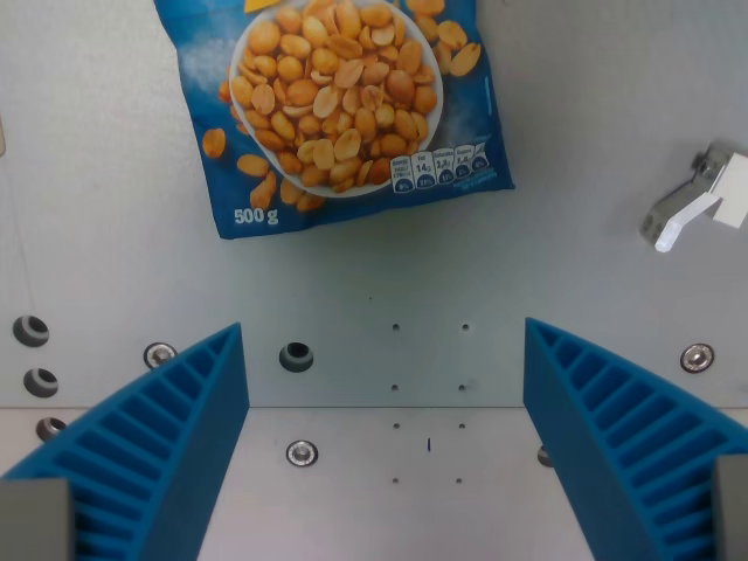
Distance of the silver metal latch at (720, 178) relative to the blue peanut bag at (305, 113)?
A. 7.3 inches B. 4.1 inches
A.
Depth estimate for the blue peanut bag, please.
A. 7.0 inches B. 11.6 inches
B.
